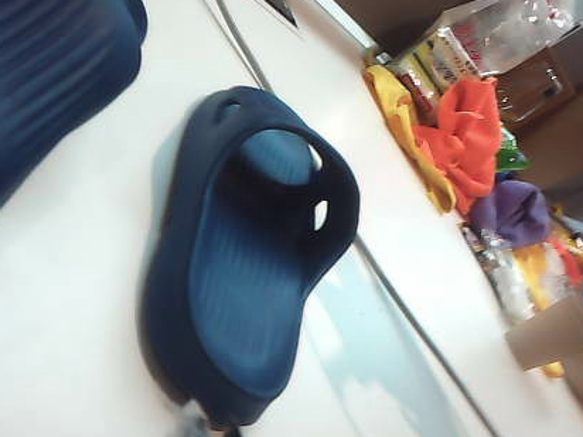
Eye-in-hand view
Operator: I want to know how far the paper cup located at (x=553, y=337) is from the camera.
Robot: I'd say 0.806 m.
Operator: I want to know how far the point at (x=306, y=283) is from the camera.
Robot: I'd say 0.388 m.
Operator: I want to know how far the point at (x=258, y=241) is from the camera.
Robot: I'd say 0.377 m.
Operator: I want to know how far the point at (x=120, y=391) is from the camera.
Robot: I'd say 0.267 m.
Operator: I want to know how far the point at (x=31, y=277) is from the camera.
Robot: I'd say 0.256 m.
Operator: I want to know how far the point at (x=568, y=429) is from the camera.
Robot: I'd say 0.875 m.
